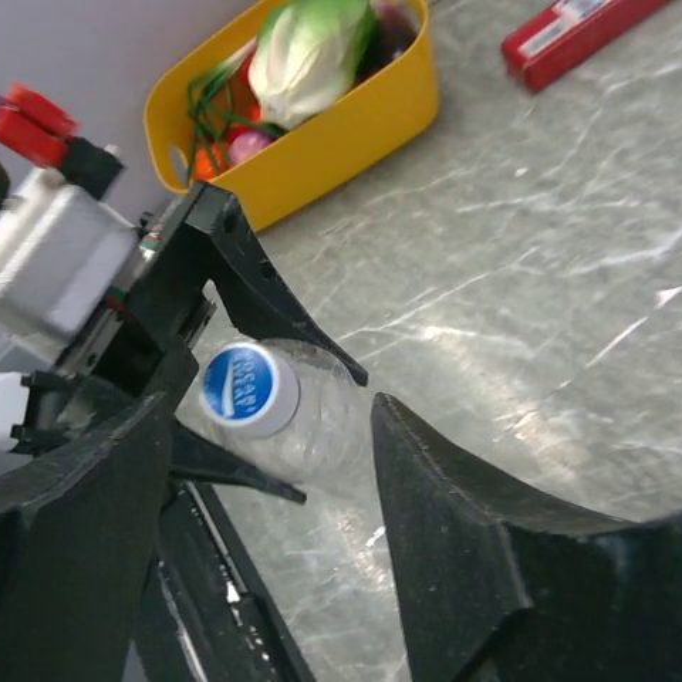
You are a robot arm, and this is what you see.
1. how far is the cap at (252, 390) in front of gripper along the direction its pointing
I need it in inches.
I'd say 1.0 in.
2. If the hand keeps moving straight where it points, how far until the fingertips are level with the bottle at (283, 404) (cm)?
2.2 cm.
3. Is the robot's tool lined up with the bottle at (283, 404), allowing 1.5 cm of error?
No
